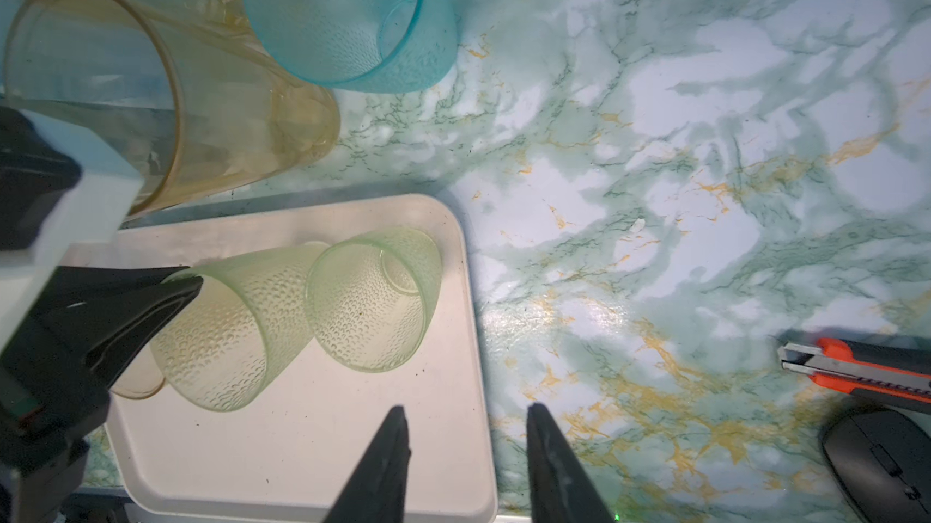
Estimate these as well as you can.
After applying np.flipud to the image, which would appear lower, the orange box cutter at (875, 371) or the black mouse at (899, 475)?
the orange box cutter
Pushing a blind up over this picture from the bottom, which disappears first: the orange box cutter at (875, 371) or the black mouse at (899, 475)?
the black mouse
